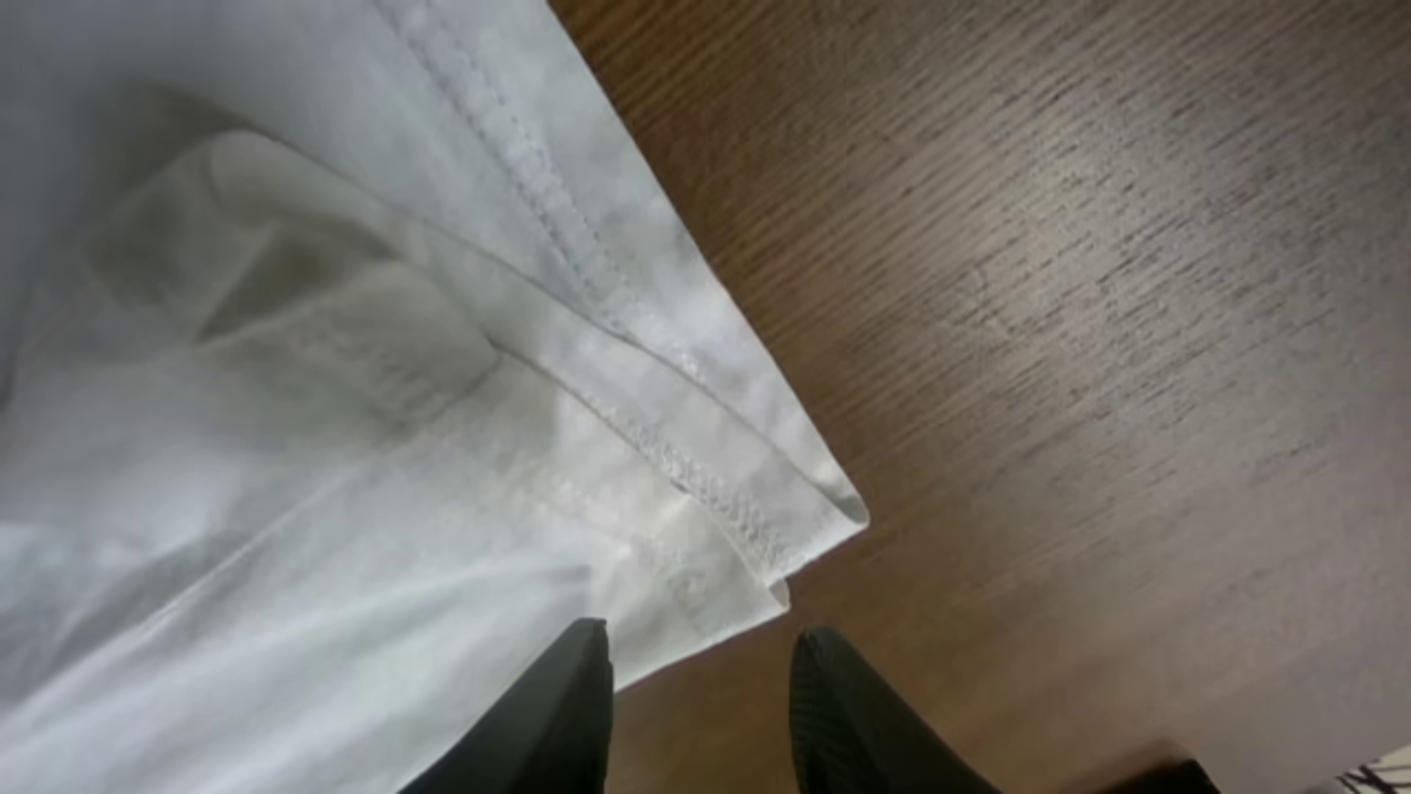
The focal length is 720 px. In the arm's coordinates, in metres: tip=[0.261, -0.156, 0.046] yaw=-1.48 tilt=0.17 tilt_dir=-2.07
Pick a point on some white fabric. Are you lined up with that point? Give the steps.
White fabric: at (408, 428)
Where the gripper would land: (660, 428)
Error right in the picture ~ -0.048 m
Error up in the picture ~ 0.005 m
Picture right, in the arm's axes = (cos(yaw), sin(yaw)) = (cos(-1.48), sin(-1.48)) = (0.091, -0.996)
Picture up, in the arm's axes = (-sin(yaw), cos(yaw)) = (0.996, 0.091)
Move = error right * picture right + error up * picture up = -0.048 * (0.091, -0.996) + 0.005 * (0.996, 0.091) = (0.001, 0.048) m
Target = tip + move = (0.261, -0.156) + (0.001, 0.048) = (0.262, -0.108) m
Distance to move = sqrt(0.001**2 + 0.048**2) = 0.048 m
Lined up (within 0.02 m)? 0.048 >= 0.02, so no
